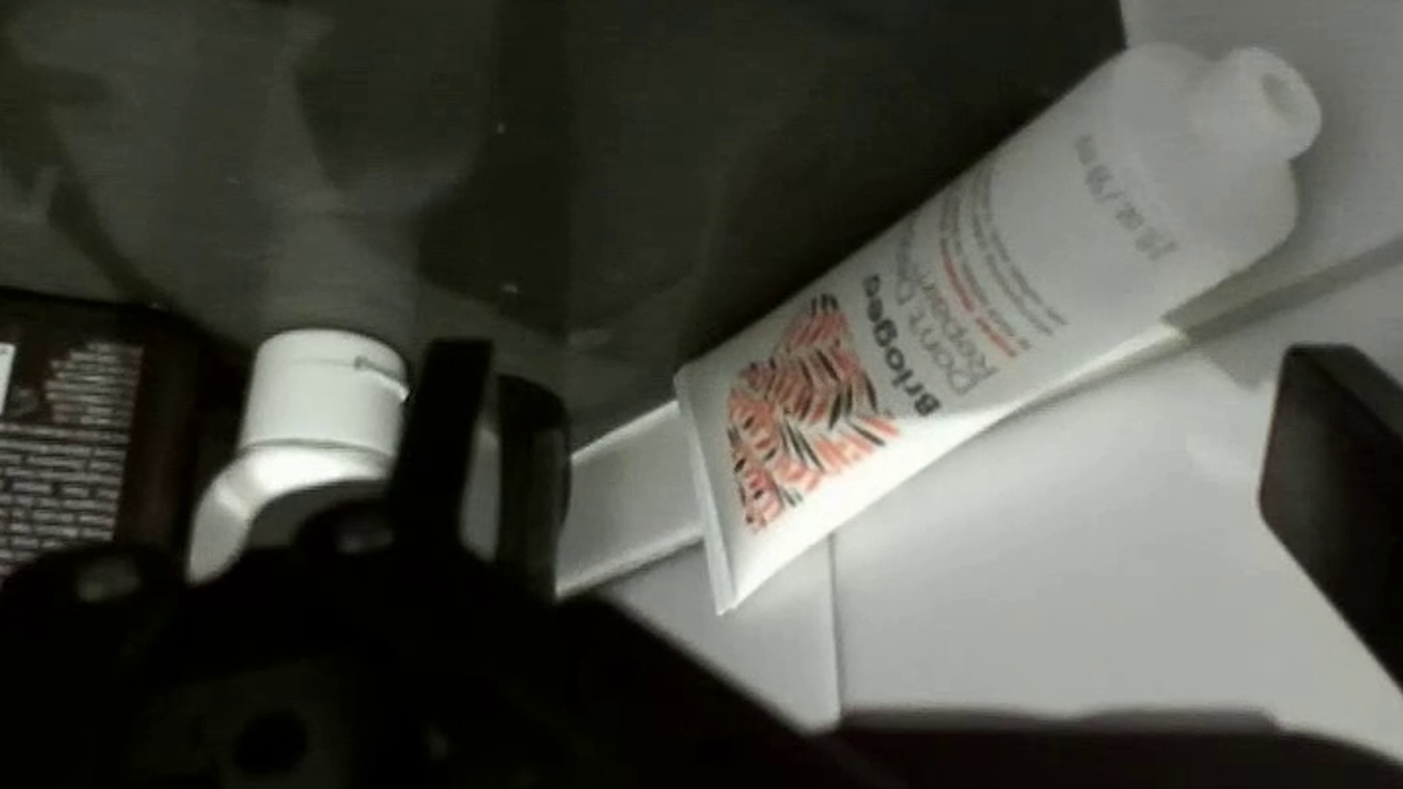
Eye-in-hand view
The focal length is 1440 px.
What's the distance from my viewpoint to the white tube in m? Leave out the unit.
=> 0.187
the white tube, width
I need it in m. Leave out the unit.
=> 0.031
